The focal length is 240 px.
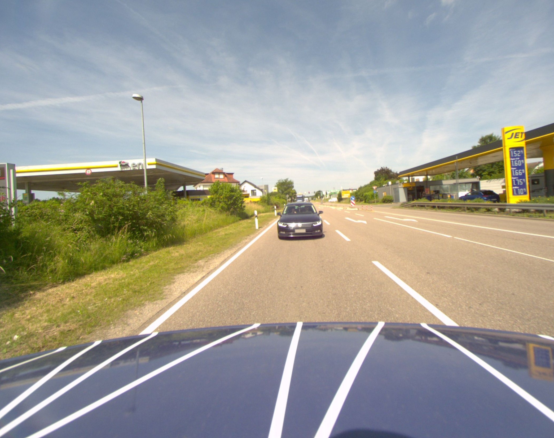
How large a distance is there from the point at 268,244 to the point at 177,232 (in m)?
4.41

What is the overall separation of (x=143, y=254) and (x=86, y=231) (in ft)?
5.44

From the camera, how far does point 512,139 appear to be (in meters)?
15.0

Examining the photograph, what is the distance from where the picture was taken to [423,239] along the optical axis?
8599 millimetres

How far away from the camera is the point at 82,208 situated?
7.23m

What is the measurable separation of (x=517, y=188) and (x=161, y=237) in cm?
2226

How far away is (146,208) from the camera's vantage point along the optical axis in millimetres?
9149

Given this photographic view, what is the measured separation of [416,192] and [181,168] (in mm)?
36278

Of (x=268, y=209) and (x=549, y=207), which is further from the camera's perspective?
(x=268, y=209)

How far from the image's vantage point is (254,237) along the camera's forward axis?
1189 centimetres

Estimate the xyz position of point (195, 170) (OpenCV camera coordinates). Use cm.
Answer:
(-1078, -664, 3334)

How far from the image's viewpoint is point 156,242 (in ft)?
31.4

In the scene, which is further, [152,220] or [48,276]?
[152,220]

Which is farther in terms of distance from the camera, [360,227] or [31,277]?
[360,227]

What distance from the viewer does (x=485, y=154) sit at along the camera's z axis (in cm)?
2033

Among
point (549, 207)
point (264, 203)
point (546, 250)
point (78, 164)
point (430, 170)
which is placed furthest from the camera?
point (264, 203)

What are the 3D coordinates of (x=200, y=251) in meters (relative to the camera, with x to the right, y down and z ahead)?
(-2.65, 1.14, 8.99)

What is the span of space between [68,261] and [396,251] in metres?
8.59

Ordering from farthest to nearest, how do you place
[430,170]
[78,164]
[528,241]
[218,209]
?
[430,170], [78,164], [218,209], [528,241]

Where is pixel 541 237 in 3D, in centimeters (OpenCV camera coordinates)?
(936, 67, 771)

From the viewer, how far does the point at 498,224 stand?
446 inches

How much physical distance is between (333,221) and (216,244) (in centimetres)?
988

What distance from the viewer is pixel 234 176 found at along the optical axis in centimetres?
5991
